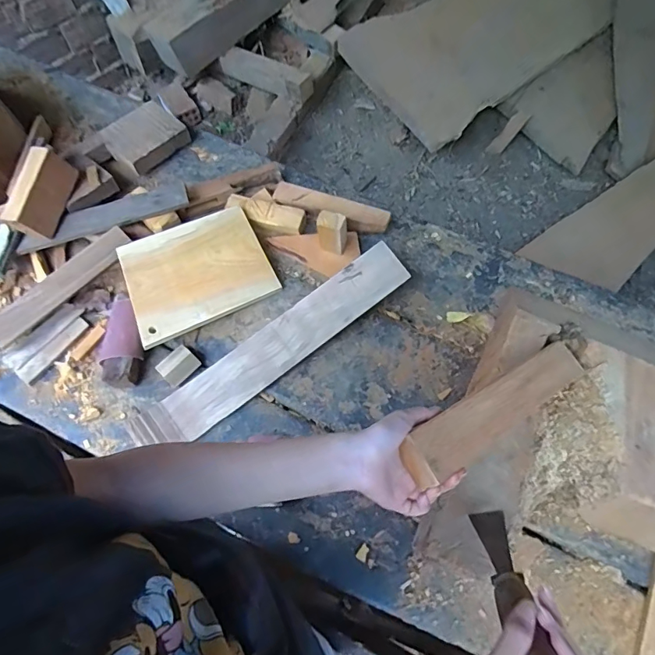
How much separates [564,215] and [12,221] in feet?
5.61

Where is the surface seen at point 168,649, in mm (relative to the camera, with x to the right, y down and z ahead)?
(-90, 182, 257)

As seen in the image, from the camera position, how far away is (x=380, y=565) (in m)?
0.65

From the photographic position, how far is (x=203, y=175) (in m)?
0.95

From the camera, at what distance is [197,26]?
1705mm

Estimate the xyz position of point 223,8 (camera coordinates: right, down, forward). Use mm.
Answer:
(-395, -1209, 1733)

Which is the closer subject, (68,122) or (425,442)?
(425,442)

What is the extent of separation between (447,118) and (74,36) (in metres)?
1.38

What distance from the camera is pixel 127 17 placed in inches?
64.38

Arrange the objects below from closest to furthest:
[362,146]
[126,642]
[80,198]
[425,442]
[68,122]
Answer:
[126,642]
[425,442]
[80,198]
[68,122]
[362,146]

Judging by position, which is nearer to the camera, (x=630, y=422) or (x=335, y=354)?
(x=630, y=422)

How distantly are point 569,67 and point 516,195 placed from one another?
0.59 meters

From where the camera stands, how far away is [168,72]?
189.8 centimetres

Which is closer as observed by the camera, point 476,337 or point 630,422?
point 630,422

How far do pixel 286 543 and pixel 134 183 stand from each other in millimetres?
747

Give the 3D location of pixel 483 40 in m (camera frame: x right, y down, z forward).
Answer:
(0.623, -1.145, 1.819)

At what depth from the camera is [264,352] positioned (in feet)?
2.48

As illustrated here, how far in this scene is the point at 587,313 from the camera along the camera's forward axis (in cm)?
81.2

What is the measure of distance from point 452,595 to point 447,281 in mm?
507

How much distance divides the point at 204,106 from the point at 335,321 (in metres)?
1.54

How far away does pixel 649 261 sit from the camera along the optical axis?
5.421 ft

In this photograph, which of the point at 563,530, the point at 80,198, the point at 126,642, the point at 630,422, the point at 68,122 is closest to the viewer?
the point at 126,642

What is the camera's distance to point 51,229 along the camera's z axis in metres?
0.81
